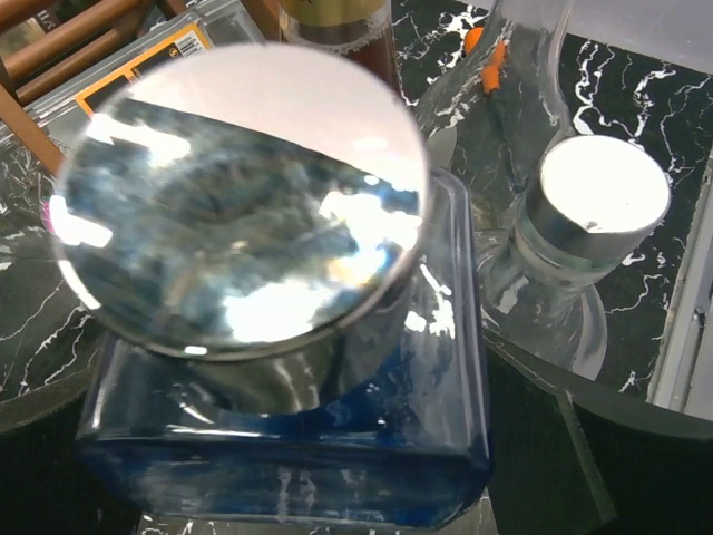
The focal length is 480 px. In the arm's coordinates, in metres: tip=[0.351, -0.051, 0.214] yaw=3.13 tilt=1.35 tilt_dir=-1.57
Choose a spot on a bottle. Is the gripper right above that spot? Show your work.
Bottle: pixel (264, 245)
Where the gripper would land: (335, 436)
Error right in the picture ≈ -0.002 m
Error up in the picture ≈ -0.028 m (measured in the arm's xy plane; from this camera angle, the point appears above the landing spot)
Picture right, in the arm's axes = (cos(yaw), sin(yaw)) = (cos(3.13), sin(3.13)) = (-1.000, 0.012)
Picture up, in the arm's axes = (-sin(yaw), cos(yaw)) = (-0.012, -1.000)
Move = error right × picture right + error up × picture up = -0.002 × (-1.000, 0.012) + (-0.028) × (-0.012, -1.000) = (0.002, 0.028) m
Goal = tip + move = (0.351, -0.051) + (0.002, 0.028) = (0.353, -0.023) m
Length of the move = √(0.002² + 0.028²) = 0.028 m
Lined up (within 0.02 m)? 0.028 ≥ 0.02, so no
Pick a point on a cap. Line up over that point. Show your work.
Cap: pixel (598, 192)
Where the gripper would land: (335, 436)
Error right in the picture ≈ 0.072 m
Error up in the picture ≈ 0.022 m
Picture right, in the arm's axes = (cos(yaw), sin(yaw)) = (cos(3.13), sin(3.13)) = (-1.000, 0.012)
Picture up, in the arm's axes = (-sin(yaw), cos(yaw)) = (-0.012, -1.000)
Move = error right × picture right + error up × picture up = 0.072 × (-1.000, 0.012) + 0.022 × (-0.012, -1.000) = (-0.072, -0.021) m
Goal = tip + move = (0.351, -0.051) + (-0.072, -0.021) = (0.279, -0.072) m
Length of the move = √((-0.072)² + (-0.021)²) = 0.075 m
Already lined up (within 0.02 m)? 0.075 ≥ 0.02, so no
